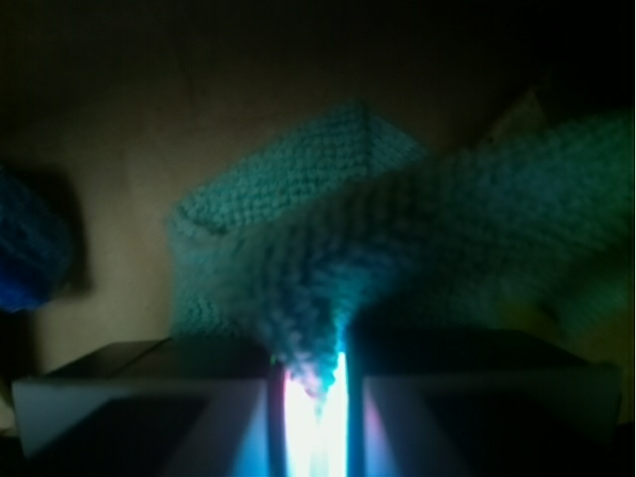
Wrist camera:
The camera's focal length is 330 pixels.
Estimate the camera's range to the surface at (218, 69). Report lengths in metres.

0.084 m

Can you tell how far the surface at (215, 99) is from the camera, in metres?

0.085 m

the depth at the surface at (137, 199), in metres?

0.088 m

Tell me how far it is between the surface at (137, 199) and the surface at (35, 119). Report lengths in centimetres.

3.8 cm

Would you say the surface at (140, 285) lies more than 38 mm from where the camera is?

yep

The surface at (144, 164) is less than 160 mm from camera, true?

yep

